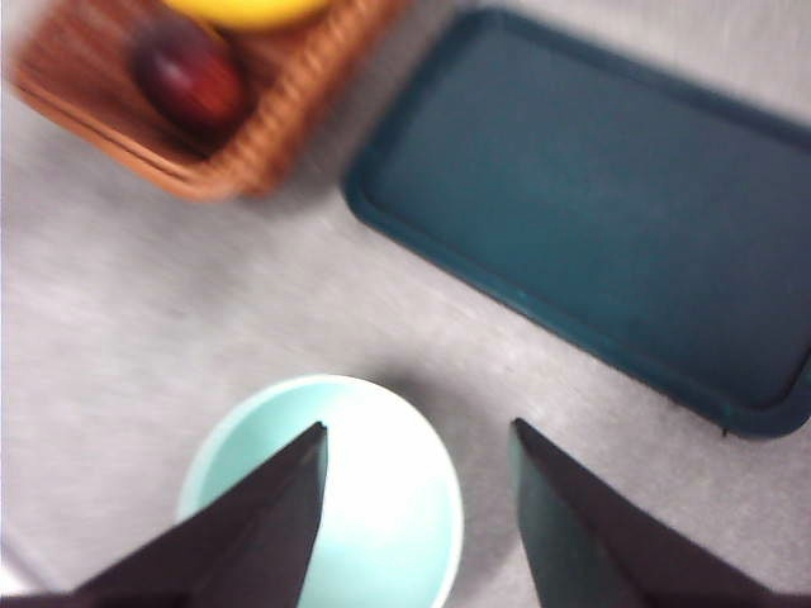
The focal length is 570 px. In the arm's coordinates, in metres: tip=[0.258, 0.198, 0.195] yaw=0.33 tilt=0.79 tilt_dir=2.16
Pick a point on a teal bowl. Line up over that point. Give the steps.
Teal bowl: at (387, 550)
Spot straight below the gripper: (499, 494)
Error right in the picture ≈ -0.056 m
Error up in the picture ≈ -0.026 m
Picture right, in the arm's axes = (cos(yaw), sin(yaw)) = (cos(0.33), sin(0.33)) = (0.946, 0.324)
Picture up, in the arm's axes = (-sin(yaw), cos(yaw)) = (-0.324, 0.946)
Move = error right · picture right + error up · picture up = -0.056 · (0.946, 0.324) + (-0.026) · (-0.324, 0.946) = (-0.045, -0.043) m
Goal = tip + move = (0.258, 0.198) + (-0.045, -0.043) = (0.213, 0.155) m
Distance to move = √((-0.045)² + (-0.043)²) = 0.062 m
Already lined up (within 0.02 m)? 0.062 ≥ 0.02, so no
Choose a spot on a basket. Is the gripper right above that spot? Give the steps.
Basket: at (71, 75)
Spot straight below the gripper: (499, 494)
Error right in the picture ≈ -0.252 m
Error up in the picture ≈ 0.247 m
Picture right, in the arm's axes = (cos(yaw), sin(yaw)) = (cos(0.33), sin(0.33)) = (0.946, 0.324)
Picture up, in the arm's axes = (-sin(yaw), cos(yaw)) = (-0.324, 0.946)
Move = error right · picture right + error up · picture up = -0.252 · (0.946, 0.324) + 0.247 · (-0.324, 0.946) = (-0.318, 0.152) m
Goal = tip + move = (0.258, 0.198) + (-0.318, 0.152) = (-0.060, 0.350) m
Distance to move = √((-0.318)² + 0.152²) = 0.352 m
Lined up (within 0.02 m)? 0.352 ≥ 0.02, so no
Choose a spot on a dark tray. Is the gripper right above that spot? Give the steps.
Dark tray: at (626, 203)
Spot straight below the gripper: (499, 494)
Error right in the picture ≈ 0.075 m
Error up in the picture ≈ 0.148 m
Picture right, in the arm's axes = (cos(yaw), sin(yaw)) = (cos(0.33), sin(0.33)) = (0.946, 0.324)
Picture up, in the arm's axes = (-sin(yaw), cos(yaw)) = (-0.324, 0.946)
Move = error right · picture right + error up · picture up = 0.075 · (0.946, 0.324) + 0.148 · (-0.324, 0.946) = (0.023, 0.164) m
Goal = tip + move = (0.258, 0.198) + (0.023, 0.164) = (0.281, 0.362) m
Distance to move = √(0.023² + 0.164²) = 0.166 m
Lined up (within 0.02 m)? 0.166 ≥ 0.02, so no
